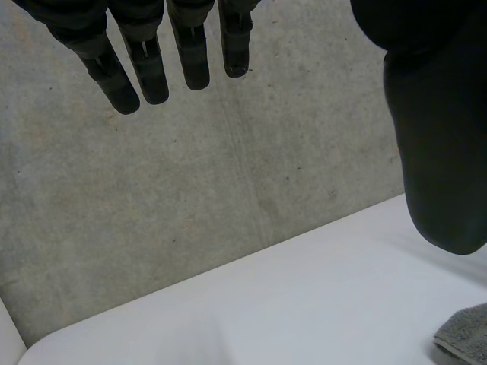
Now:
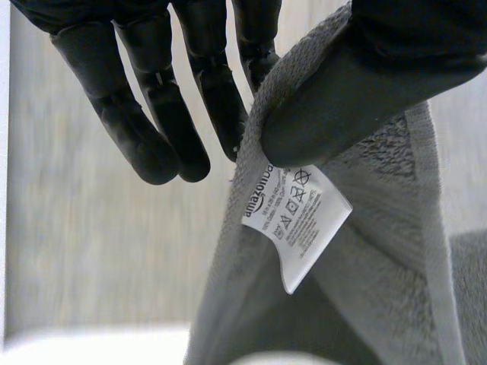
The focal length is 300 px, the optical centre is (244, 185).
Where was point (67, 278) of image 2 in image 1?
[56, 281]
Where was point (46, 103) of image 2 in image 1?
out of view
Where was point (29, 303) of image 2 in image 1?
[32, 310]
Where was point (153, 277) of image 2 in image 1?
[130, 255]
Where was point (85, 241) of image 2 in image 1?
[59, 246]
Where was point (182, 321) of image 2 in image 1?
[168, 280]
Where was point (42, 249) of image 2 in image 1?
[23, 266]
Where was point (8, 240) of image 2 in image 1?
out of view
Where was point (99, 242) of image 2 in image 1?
[71, 243]
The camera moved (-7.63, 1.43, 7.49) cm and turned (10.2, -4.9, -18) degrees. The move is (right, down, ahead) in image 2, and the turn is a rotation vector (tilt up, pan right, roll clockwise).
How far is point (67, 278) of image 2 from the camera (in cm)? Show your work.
In image 1: (56, 281)
Lens distortion: small
With the camera's turn undone = (56, 281) rotated by (-10.2, 4.9, 18) degrees = (52, 275)
Shift in x = 52 − 67 = -15 px
Pixels from centre = 52 − 244 = -192 px
Depth = (focal length × move right − pixels from centre × move ahead) ÷ shift = (300 × (-7.63) − (-192) × 7.49) ÷ (-15) = (-2289 − (-1438.08)) ÷ (-15) = -850.92 ÷ (-15) = 56.7 cm
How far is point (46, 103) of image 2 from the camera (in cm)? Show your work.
In image 1: out of view, so can't triangulate
Depth by eye ≈ 54.2 cm
